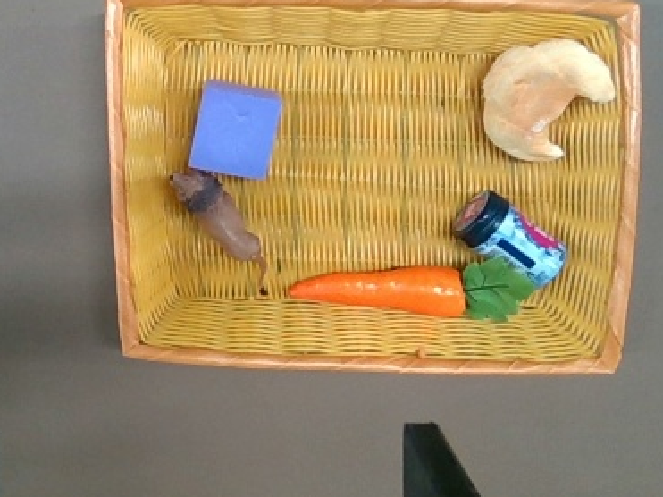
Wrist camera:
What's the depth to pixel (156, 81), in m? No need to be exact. 0.53
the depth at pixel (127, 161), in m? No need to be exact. 0.50
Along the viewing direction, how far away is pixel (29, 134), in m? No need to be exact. 0.55
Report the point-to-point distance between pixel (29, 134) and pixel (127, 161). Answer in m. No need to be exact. 0.12
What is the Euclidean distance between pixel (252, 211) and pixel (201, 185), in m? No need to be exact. 0.08
